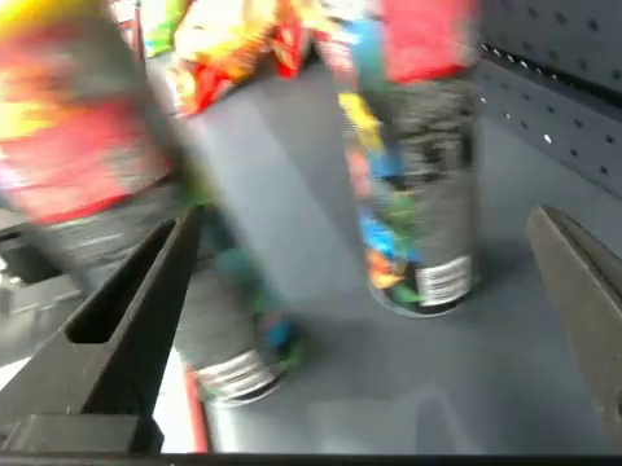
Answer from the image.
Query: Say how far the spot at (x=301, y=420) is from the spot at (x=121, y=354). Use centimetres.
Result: 16.7 centimetres
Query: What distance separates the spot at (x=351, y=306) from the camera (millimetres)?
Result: 266 millimetres
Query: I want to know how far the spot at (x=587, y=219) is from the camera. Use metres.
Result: 0.273 metres
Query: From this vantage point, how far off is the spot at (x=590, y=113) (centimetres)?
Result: 27.1 centimetres
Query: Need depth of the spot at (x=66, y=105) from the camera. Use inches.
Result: 4.7 inches
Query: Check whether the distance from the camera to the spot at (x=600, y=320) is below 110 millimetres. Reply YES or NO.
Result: YES
